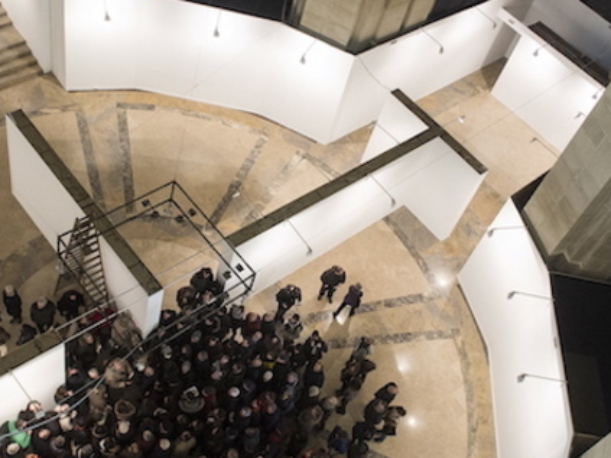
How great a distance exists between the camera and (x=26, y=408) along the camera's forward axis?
12.0 m

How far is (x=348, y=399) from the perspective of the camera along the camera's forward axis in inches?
553

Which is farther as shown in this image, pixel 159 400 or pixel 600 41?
pixel 600 41

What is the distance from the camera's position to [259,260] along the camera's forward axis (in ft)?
45.3

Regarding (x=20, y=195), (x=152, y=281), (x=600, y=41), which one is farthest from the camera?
(x=600, y=41)

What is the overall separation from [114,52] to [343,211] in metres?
6.07

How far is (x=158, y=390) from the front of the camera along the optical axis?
12672mm

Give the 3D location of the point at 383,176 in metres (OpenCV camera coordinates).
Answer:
(1.39, -0.93, 14.59)

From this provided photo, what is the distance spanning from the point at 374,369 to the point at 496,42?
9.82 metres

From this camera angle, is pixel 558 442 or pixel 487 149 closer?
pixel 558 442

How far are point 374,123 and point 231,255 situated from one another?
6.61 metres

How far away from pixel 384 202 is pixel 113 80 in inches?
255

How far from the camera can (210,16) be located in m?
16.2

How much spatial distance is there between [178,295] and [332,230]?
321 centimetres

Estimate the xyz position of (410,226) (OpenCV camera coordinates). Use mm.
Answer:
(2211, -65, 17229)

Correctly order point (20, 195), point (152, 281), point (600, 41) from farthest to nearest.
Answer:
point (600, 41), point (20, 195), point (152, 281)

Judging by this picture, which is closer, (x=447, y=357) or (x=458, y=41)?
(x=447, y=357)

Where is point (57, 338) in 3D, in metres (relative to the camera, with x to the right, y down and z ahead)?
(-3.52, 1.55, 11.77)

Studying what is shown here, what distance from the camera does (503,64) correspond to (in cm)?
2104

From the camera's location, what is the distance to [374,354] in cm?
1523

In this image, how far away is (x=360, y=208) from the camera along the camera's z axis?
15099mm

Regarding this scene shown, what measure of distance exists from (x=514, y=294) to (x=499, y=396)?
187 centimetres

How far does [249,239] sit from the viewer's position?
505 inches
